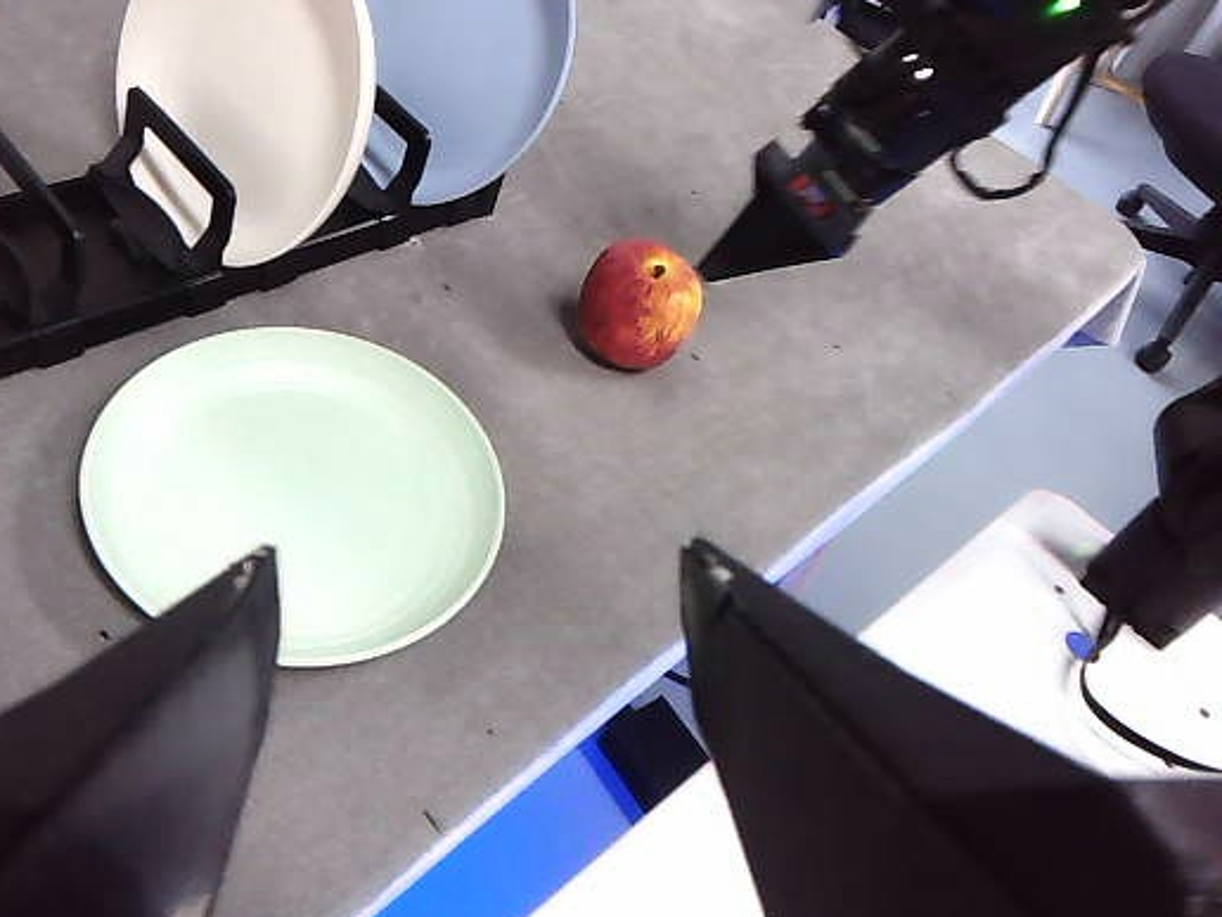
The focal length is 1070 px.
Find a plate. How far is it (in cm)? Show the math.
Location: (309, 444)
Edges: (101, 417), (491, 565)
Size in the image = sqrt((491 - 101)^2 + (565 - 417)^2) = 417 px
Real size ≈ 20.0 cm
Depth = focal length * real size / size in the image = 1070 * 20.0 / 417 = 51.3 cm
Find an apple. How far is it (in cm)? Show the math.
Location: (640, 295)
Edges: (609, 363), (667, 246)
Size in the image = sqrt((667 - 609)^2 + (363 - 246)^2) = 131 px
Real size ≈ 7.7 cm
Depth = focal length * real size / size in the image = 1070 * 7.7 / 131 = 62.9 cm
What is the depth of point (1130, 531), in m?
0.58
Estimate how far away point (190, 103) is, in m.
0.63
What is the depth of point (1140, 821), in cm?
5.5
